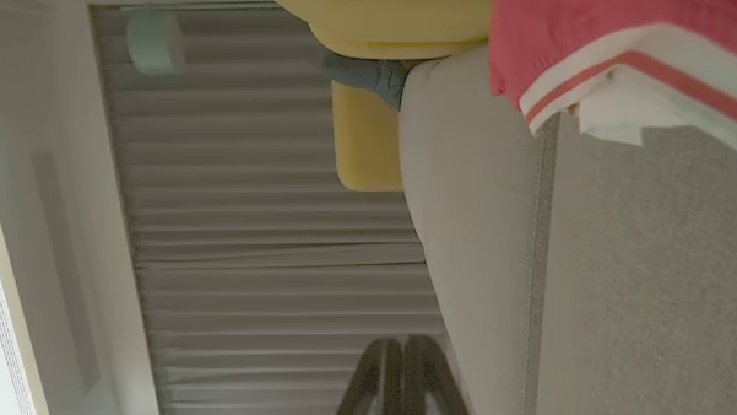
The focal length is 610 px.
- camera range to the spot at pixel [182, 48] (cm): 324
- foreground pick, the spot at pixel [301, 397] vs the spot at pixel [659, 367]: spot at pixel [659, 367]
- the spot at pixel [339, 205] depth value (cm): 385
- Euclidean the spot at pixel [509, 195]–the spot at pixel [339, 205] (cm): 322
